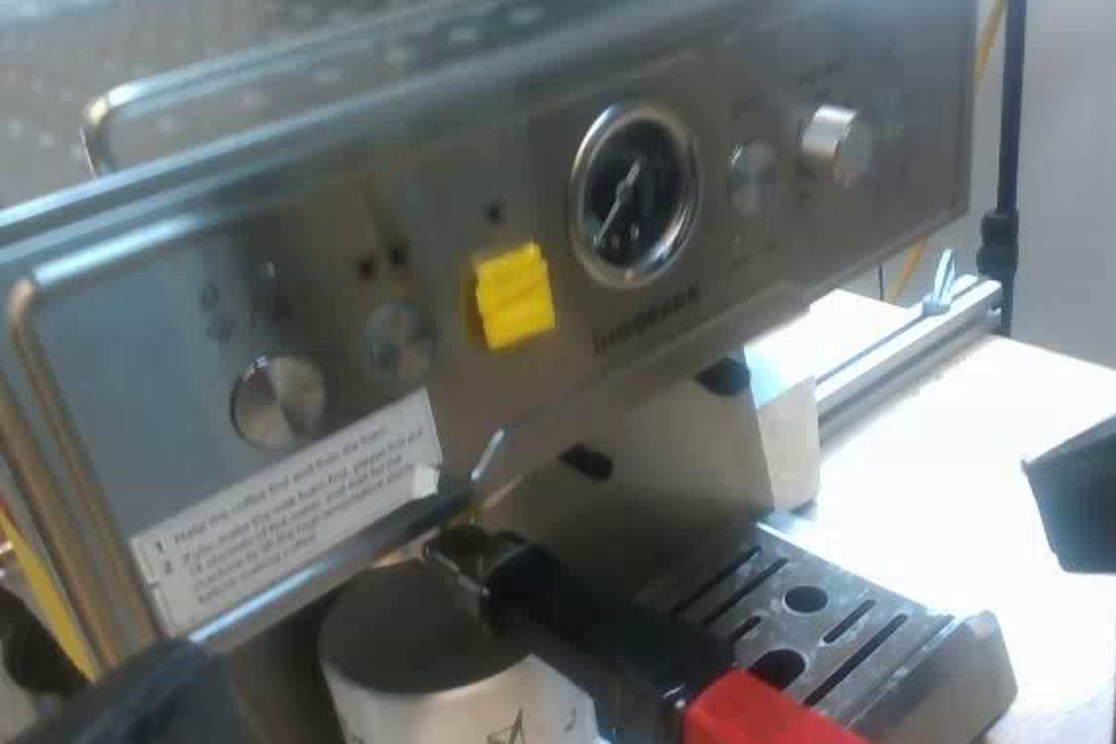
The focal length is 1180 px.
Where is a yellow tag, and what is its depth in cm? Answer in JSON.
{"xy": [513, 295], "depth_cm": 26.7}
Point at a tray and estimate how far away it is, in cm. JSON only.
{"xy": [877, 649], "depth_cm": 46.8}
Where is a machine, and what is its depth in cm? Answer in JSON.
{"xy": [585, 230], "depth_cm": 28.1}
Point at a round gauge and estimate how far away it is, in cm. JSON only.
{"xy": [633, 191], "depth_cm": 28.8}
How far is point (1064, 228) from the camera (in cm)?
137.6
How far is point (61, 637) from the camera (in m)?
0.249
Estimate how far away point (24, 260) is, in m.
0.198
